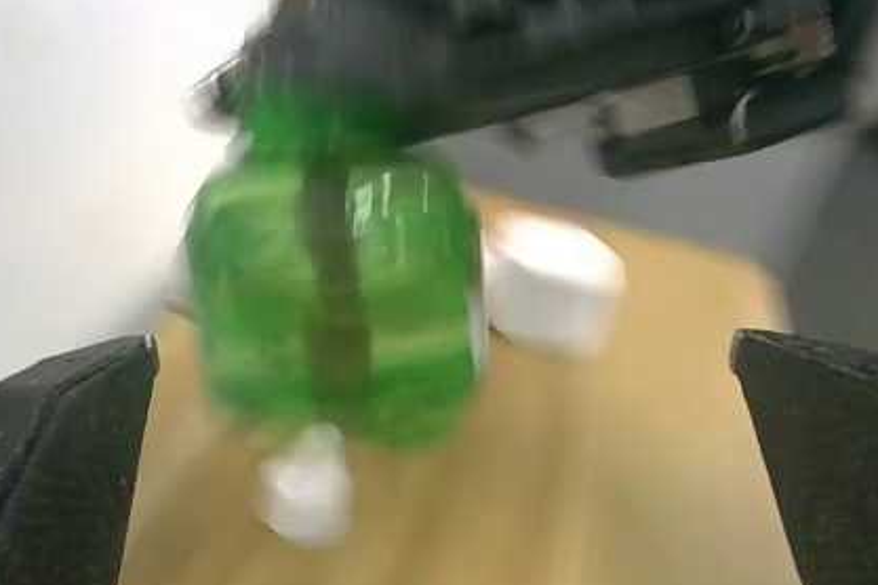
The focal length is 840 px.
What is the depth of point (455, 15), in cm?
10.6
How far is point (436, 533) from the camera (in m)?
0.296
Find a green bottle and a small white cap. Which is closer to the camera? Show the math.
Green bottle: pixel (333, 249), depth ≈ 11.2 cm
Small white cap: pixel (554, 276), depth ≈ 39.7 cm
Comparison: 11.2 < 39.7
Closer: green bottle
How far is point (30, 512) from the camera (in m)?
0.066
